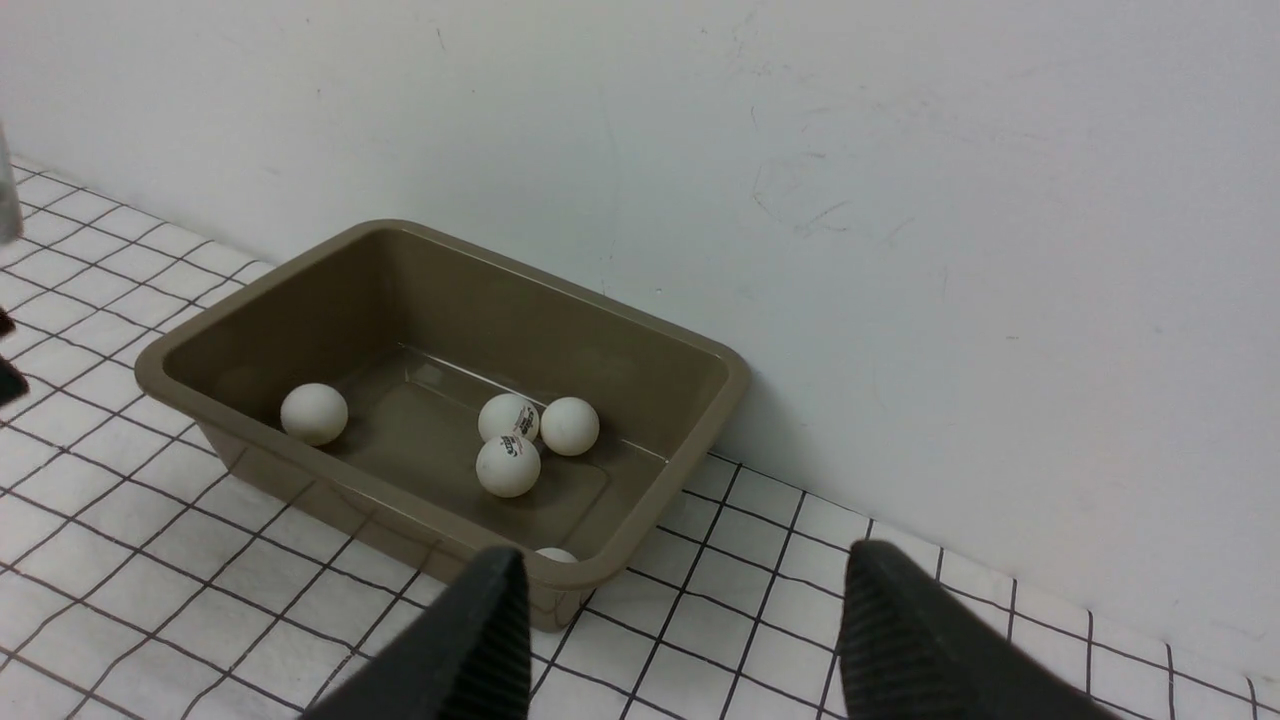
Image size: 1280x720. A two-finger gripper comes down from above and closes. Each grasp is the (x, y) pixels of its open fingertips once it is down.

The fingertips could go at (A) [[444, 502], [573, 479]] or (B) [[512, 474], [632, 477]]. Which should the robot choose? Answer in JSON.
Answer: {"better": "A", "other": "finger_hits_object"}

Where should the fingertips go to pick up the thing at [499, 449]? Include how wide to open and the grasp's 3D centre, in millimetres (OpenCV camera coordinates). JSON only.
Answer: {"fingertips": [[464, 454], [599, 466]], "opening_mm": 87, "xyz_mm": [-83, 55, 592]}

